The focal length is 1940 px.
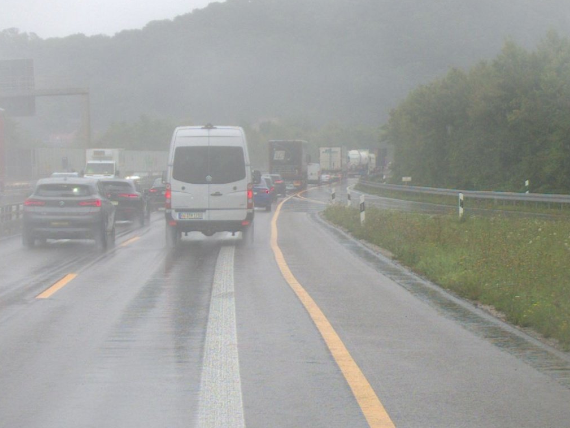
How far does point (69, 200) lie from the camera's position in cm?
4047

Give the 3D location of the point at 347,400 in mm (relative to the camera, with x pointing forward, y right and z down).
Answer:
(13537, 432, 1287)

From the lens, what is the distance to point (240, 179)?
41.7 m

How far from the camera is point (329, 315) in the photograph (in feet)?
71.4

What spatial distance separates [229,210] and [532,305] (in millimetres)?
19621

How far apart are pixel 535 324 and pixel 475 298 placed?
5149 mm

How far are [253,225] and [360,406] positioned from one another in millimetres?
28283

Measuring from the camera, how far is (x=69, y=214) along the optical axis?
40.4 metres

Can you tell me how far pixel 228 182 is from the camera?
137ft

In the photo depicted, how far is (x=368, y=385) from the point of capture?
14725mm

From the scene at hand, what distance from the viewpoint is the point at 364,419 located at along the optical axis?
12.4 meters

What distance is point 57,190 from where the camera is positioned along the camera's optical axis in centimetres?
4035

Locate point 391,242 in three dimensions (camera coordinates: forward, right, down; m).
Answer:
(44.70, 2.45, 0.66)

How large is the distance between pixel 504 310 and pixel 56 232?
710 inches

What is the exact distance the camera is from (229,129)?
137 ft

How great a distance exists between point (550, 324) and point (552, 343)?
3.94 feet

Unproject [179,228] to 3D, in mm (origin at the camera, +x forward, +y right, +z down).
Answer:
(41549, -2270, 301)
